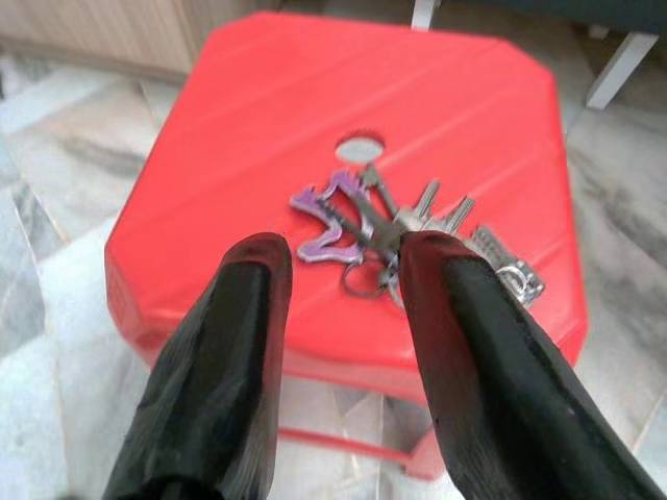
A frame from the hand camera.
What's the depth of the point at column 529, row 73 in this frame (cm)? Digits only.
Answer:
27.7
Tell me how far into the scene the red stool @ column 261, row 115 sits, measured from the camera. I need it in cm. Digits only.
Answer:
26.0
What's the spatial distance between the red stool @ column 261, row 115 and the point at column 529, row 73 (cm)? Digits only.
Answer:
18.0
what's the real distance the point at column 64, row 455 to the point at column 94, row 374
I need it in cm. Digits only.
Answer:
10.6
i need the depth for the point at column 289, row 48
I need it in cm. Digits only.
Answer:
29.5
